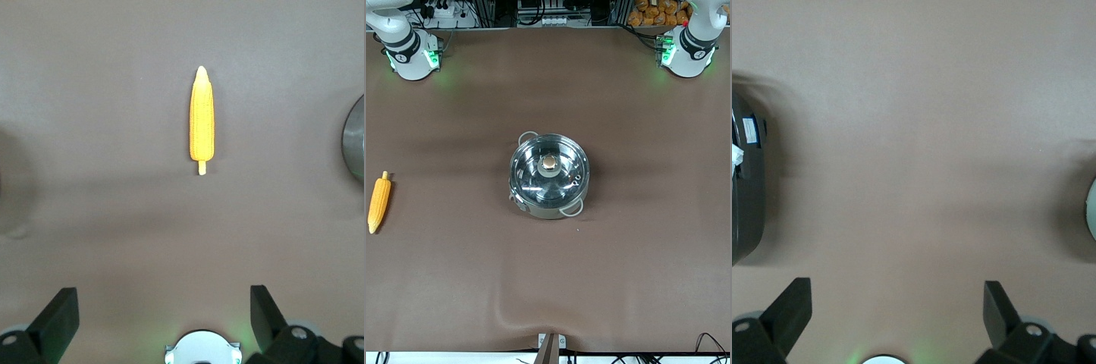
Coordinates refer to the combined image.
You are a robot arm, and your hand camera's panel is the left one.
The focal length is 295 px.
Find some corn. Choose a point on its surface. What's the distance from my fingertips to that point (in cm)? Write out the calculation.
Where the fingertips would meet: at (165, 290), depth: about 16.4 cm
Corn: at (202, 121), depth: about 56.2 cm
Ahead = object depth - fingertip depth = 56.2 - 16.4 = 39.8 cm
Right of the fingertips: about 4.4 cm
Down from the fingertips: about -17.9 cm
Distance = sqrt(ahead^2 + right^2 + down^2) = sqrt(39.8^2 + 4.4^2 + (-17.9)^2) = 43.9 cm
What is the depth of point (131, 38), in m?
0.575
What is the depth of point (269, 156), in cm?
61.3
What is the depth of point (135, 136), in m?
0.615
